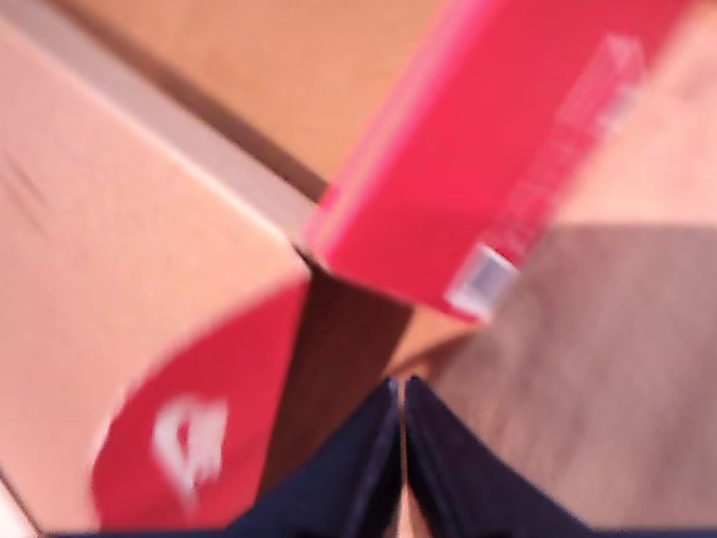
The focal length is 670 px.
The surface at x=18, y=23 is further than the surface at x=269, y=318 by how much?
7.3 centimeters.
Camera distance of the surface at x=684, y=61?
23.3 centimeters.
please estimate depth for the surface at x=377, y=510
9.6 centimeters.
